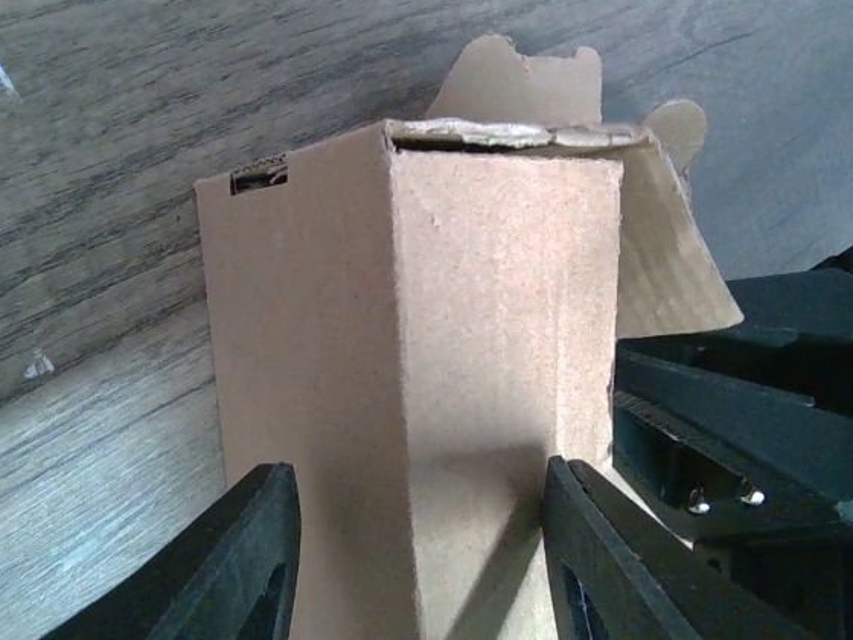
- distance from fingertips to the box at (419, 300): 4 centimeters
